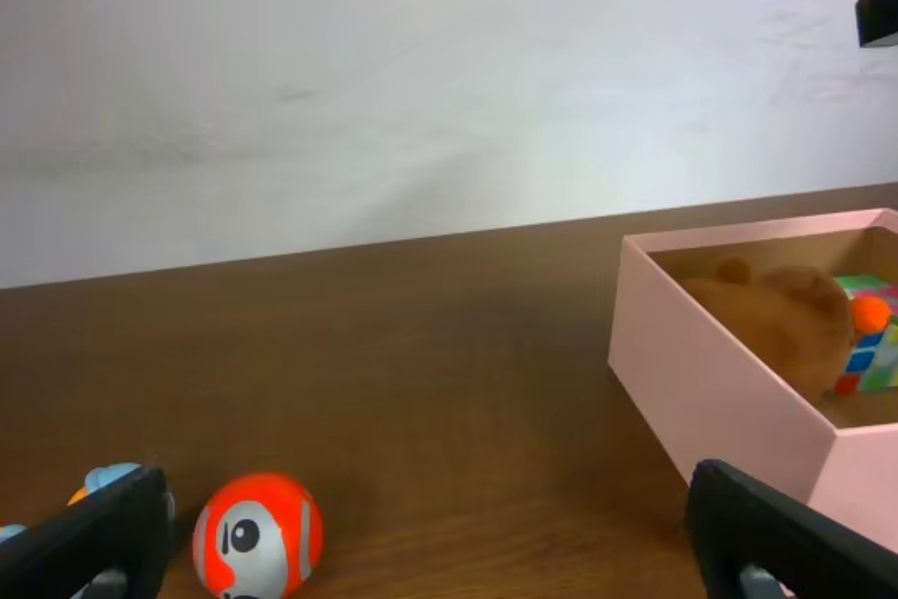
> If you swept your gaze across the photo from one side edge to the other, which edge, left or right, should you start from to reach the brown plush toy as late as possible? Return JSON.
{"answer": "left"}
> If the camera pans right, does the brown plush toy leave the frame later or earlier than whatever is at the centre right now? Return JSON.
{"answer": "later"}
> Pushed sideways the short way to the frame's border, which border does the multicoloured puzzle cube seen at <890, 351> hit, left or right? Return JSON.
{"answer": "right"}
